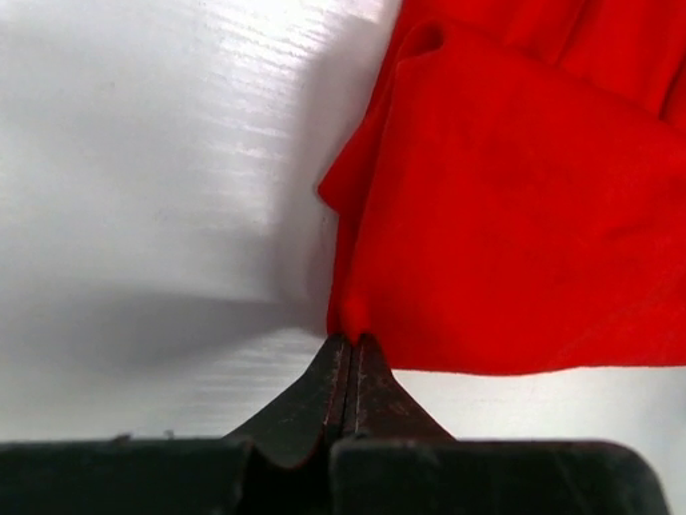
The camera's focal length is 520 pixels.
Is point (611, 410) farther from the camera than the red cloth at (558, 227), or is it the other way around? Point (611, 410).
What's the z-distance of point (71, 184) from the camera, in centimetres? 11.9 cm.
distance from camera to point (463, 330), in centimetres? 15.9 cm.
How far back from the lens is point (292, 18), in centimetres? 12.6 cm.
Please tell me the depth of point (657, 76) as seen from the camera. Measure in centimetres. 17.8 cm.
